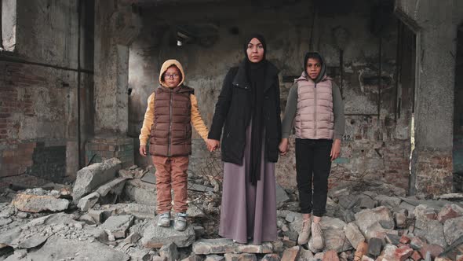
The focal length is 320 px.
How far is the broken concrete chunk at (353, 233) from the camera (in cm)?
319.7
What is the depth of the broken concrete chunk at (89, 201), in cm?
434.8
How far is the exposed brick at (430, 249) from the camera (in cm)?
288.5
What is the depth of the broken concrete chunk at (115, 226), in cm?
372.7
